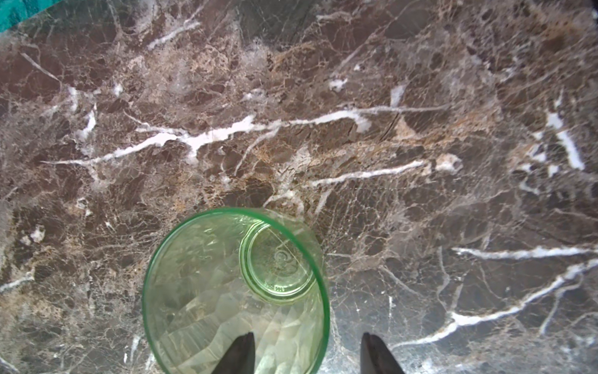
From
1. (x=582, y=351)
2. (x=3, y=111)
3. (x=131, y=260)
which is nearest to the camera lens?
(x=582, y=351)

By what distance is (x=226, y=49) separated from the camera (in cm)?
20.3

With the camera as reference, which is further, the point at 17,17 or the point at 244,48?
the point at 17,17

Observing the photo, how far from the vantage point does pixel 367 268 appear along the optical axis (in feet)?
0.603

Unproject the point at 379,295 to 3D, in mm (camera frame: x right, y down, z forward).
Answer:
(59, 74, 182)

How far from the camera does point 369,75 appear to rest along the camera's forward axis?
0.184m

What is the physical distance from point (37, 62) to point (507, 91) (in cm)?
37.3

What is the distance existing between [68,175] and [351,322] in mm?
265

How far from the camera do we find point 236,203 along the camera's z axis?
20.2 centimetres

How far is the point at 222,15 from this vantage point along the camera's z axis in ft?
0.669

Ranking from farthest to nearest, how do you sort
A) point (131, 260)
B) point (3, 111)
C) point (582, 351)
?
point (3, 111), point (131, 260), point (582, 351)

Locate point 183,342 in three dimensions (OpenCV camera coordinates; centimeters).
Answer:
(-5.7, 7.2, 12.4)

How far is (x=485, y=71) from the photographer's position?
0.560 feet

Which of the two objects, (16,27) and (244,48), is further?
(16,27)

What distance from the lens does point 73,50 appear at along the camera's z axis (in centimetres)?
22.8

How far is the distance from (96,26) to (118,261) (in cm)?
18.4

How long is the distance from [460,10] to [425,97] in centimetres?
5.6

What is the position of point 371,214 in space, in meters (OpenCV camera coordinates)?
(0.053, 0.019, 0.183)

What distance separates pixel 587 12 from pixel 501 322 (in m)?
0.193

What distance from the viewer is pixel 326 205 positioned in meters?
0.189

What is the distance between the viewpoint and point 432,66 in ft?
0.580

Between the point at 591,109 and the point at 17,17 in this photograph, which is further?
the point at 17,17

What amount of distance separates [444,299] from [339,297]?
74 millimetres
